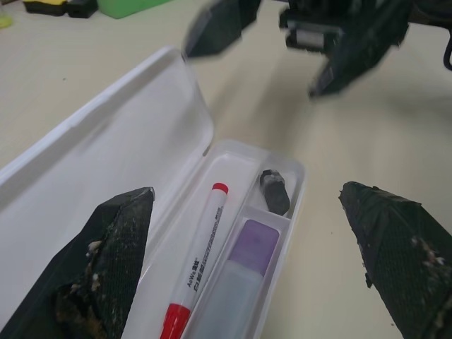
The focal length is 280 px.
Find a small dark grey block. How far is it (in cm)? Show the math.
Position in the image: (275, 191)
Edges: (263, 195), (285, 189)
Span in pixels = √((285 − 263)² + (195 − 189)²) = 23 px
True span ≈ 1.8 cm
Depth = focal length × true span / span in pixels = 280 × 1.8 / 23 = 21.9 cm
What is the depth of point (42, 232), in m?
0.133
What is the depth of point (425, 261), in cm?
6.2
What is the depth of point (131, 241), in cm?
7.9
